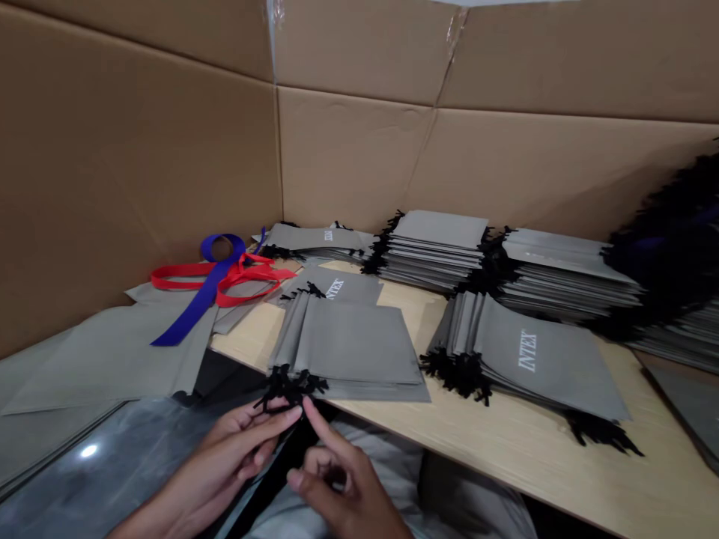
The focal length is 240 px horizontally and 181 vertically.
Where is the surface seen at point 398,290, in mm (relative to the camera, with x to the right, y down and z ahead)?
(85, 61, 534)

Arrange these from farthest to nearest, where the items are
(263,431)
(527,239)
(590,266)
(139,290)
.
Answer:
1. (527,239)
2. (590,266)
3. (139,290)
4. (263,431)

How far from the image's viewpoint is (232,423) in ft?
0.854

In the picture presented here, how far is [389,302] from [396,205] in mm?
407

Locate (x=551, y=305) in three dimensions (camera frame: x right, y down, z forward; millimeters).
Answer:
(355, 89, 466)

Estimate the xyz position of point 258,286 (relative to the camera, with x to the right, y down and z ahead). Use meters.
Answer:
(-0.202, 0.045, 0.458)

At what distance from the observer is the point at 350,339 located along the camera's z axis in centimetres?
36.4

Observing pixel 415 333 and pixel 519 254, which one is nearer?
pixel 415 333

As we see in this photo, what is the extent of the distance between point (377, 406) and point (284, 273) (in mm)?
348

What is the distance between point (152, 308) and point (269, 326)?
0.190 meters

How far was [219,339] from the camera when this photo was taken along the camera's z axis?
34.9cm

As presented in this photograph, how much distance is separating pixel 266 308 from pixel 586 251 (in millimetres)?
653

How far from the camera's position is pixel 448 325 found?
15.22 inches

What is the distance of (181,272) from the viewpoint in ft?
1.389

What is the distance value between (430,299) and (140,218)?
2.378ft

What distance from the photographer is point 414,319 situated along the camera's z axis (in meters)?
0.456

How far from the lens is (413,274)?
1.691 feet

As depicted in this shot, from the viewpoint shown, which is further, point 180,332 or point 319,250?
point 319,250

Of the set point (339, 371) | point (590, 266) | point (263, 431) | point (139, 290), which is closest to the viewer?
point (263, 431)

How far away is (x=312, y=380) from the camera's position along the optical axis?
0.294m

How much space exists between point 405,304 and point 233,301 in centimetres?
32.9

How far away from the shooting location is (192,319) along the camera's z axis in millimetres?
353

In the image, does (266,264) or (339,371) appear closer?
(339,371)
